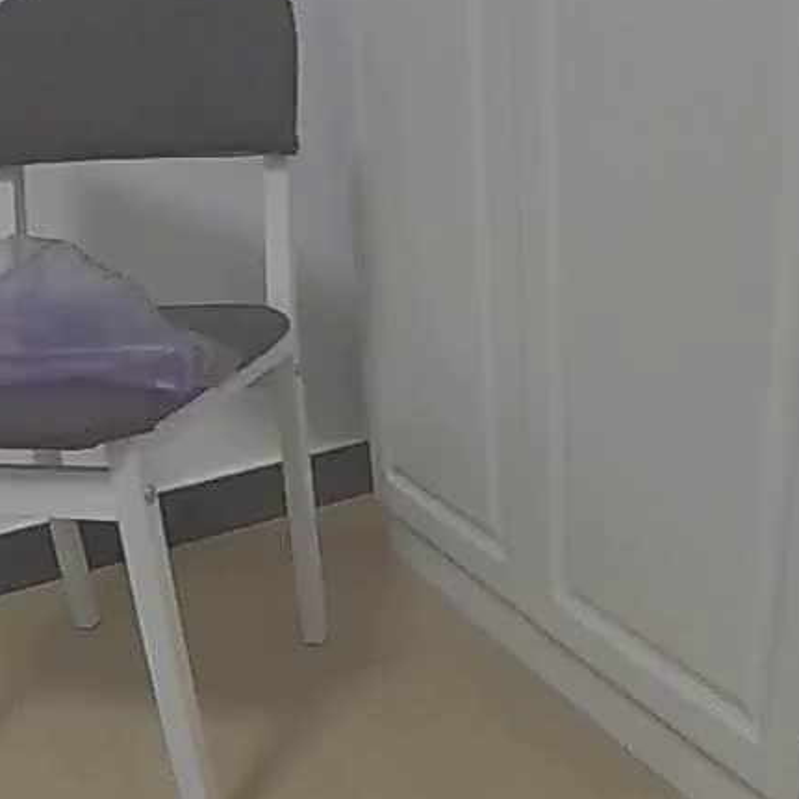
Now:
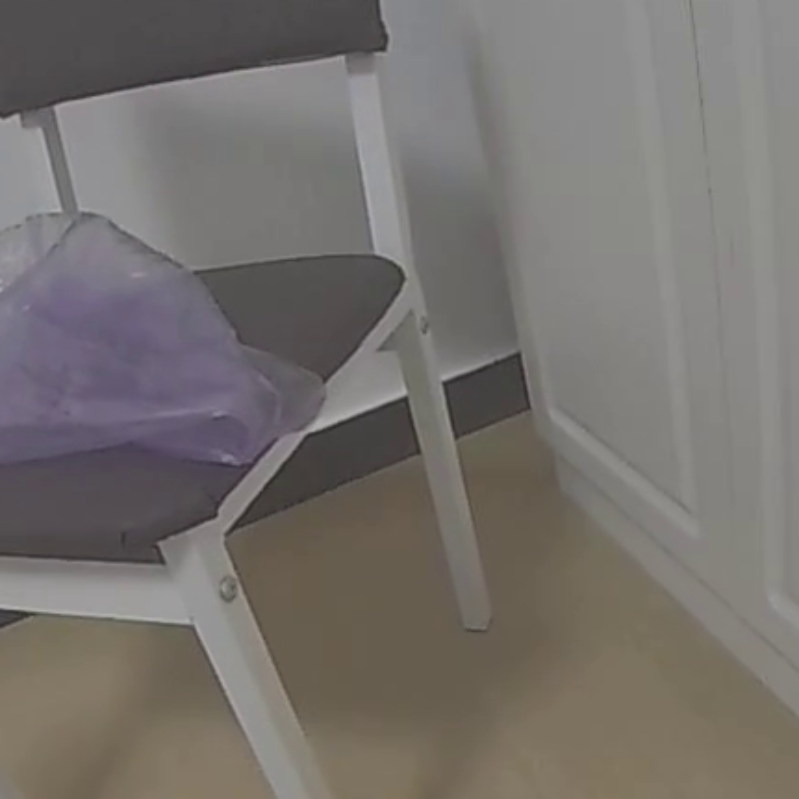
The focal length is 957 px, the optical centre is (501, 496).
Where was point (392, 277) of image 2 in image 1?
[281, 323]
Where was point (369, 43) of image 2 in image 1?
[284, 148]
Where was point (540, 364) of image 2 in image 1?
[383, 440]
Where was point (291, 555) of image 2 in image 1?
hidden
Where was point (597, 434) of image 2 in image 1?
[426, 486]
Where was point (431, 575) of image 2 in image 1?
[277, 606]
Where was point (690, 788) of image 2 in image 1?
[487, 754]
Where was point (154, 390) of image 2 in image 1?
[114, 347]
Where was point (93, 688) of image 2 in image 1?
out of view
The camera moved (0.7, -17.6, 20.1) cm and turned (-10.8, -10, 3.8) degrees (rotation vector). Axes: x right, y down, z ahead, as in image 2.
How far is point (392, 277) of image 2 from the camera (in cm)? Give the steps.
Same point in image 1: (281, 323)
Lens distortion: small
Corrected for the turn = (281, 323) rotated by (10.8, 10, -3.8) degrees = (428, 145)
Disparity in y = 145 - 277 = -132 px
Pixels from centre = 145 - 496 = -351 px
Depth = (focal length * move down - pixels from centre * move ahead) / disparity = (957 * (-17.6) - (-351) * 20.1) / (-132) = (-16843.2 - (-7055.1)) / (-132) = -9788.1 / (-132) = 74.2 cm
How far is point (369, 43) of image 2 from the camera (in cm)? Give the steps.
Same point in image 1: (284, 148)
Lens distortion: too large to triangulate
Estimated depth ≈ 67.4 cm
